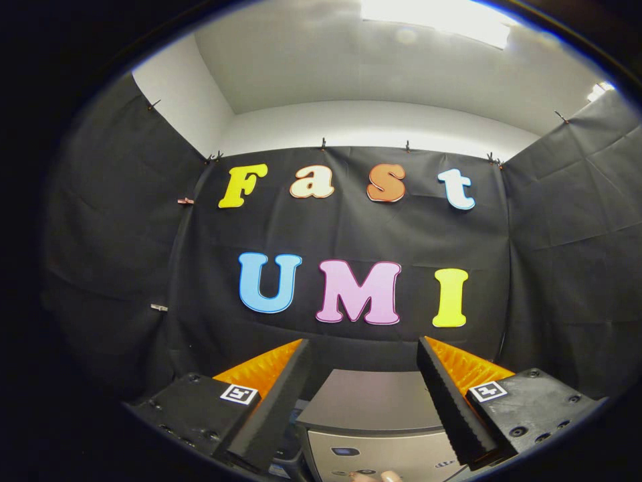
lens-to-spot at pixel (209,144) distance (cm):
207.6
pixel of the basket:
not found
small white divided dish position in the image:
not visible
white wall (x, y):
(373,124)
